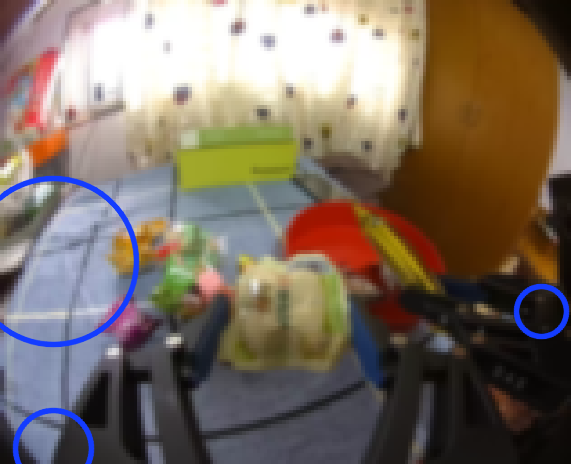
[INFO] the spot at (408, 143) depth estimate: 33.7 inches
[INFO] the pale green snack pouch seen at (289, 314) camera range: 3.8 inches
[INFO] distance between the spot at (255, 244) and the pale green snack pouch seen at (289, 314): 8.8 inches
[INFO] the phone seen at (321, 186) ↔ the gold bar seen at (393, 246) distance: 13.7 inches
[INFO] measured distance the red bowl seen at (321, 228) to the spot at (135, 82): 26.4 inches
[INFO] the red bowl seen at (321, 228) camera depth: 13.5 inches
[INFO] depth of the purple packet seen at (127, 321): 6.4 inches
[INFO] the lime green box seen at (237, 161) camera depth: 17.2 inches
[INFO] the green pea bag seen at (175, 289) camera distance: 7.7 inches
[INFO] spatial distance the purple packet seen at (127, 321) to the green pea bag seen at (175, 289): 2.5 inches
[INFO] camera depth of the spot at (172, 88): 19.3 inches
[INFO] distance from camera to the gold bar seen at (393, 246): 6.0 inches
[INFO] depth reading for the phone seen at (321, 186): 18.7 inches
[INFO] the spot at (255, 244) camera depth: 12.4 inches
